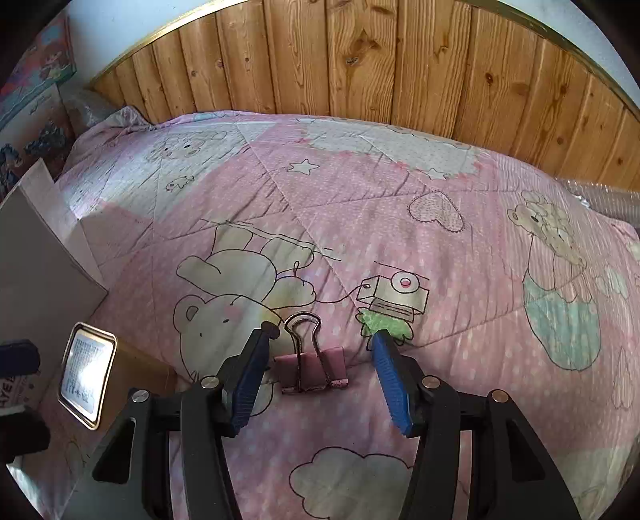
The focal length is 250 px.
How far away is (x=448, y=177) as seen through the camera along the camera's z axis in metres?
0.21

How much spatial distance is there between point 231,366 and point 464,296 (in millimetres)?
134

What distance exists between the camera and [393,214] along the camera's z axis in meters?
0.18

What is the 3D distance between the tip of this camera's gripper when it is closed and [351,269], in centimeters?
4.6

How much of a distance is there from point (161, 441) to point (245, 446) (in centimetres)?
5.0

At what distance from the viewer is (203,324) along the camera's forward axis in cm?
13.1

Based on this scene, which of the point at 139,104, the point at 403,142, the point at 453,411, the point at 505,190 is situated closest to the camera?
the point at 453,411

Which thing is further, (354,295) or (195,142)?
(195,142)

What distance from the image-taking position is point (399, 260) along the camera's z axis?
0.15 m

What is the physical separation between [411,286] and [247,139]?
26.5 cm

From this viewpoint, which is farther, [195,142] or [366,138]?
[195,142]

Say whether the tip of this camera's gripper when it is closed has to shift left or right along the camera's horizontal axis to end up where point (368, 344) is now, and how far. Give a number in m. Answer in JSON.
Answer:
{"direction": "right", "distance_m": 0.024}

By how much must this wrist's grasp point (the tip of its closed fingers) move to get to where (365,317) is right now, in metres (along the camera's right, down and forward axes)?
(0.024, -0.011, 0.001)

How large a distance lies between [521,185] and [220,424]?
34.2cm

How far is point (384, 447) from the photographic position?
89 millimetres

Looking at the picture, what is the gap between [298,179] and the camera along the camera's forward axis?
0.21 meters

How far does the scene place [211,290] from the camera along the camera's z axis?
0.14 meters

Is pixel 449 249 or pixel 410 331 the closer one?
pixel 410 331

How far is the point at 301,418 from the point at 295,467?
26mm

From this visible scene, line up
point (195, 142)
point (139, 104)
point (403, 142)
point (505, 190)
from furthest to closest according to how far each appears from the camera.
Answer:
1. point (139, 104)
2. point (195, 142)
3. point (403, 142)
4. point (505, 190)

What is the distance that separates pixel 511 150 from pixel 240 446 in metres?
0.42

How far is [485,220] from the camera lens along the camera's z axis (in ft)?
0.56

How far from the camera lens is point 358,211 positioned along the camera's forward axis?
0.18 meters

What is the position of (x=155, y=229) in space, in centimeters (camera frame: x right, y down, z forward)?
(-14.7, -3.7, 18.4)

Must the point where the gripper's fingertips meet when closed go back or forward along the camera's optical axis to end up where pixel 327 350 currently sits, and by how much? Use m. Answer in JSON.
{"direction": "back", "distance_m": 0.021}

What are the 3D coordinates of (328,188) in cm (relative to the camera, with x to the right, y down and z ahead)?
(0.7, -6.9, 19.8)

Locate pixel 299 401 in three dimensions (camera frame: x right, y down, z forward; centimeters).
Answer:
(-0.9, 6.2, 10.6)
